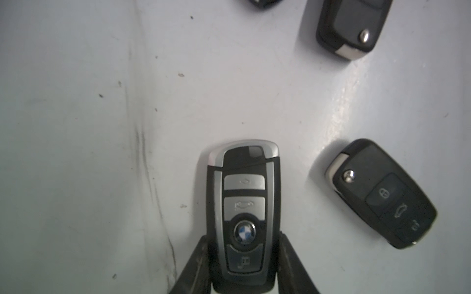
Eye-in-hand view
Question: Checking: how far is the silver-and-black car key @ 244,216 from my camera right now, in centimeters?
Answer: Approx. 7.6 centimeters.

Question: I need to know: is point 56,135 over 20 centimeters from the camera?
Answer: No.

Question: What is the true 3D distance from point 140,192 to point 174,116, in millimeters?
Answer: Approx. 46 millimeters.

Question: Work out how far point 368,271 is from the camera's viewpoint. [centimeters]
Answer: Approx. 10.8 centimeters.

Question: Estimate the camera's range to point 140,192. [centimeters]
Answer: Approx. 9.6 centimeters.

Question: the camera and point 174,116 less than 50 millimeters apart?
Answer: No.

